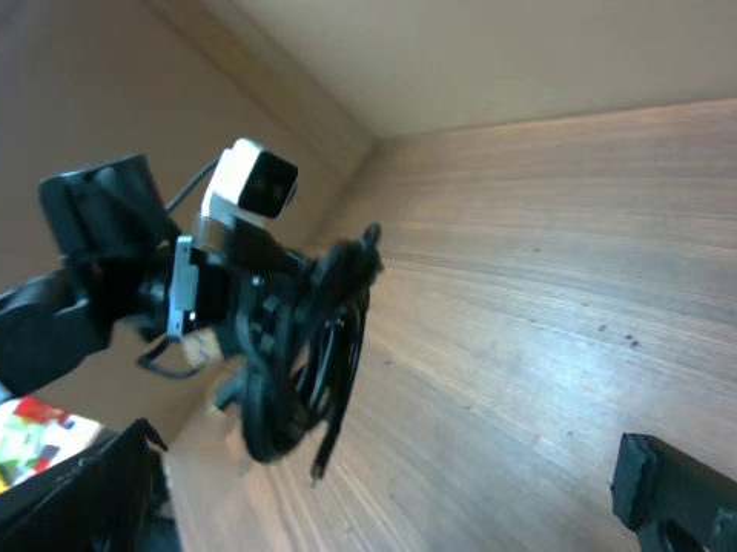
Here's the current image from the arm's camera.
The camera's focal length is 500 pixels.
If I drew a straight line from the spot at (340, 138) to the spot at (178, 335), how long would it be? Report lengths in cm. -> 82.5 centimeters
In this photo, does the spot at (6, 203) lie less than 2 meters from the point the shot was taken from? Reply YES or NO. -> YES
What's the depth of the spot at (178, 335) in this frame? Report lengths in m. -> 0.287 meters
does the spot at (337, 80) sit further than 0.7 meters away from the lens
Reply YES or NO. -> YES
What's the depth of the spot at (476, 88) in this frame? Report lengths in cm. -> 70.1 centimeters
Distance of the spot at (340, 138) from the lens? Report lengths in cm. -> 104.5 centimeters
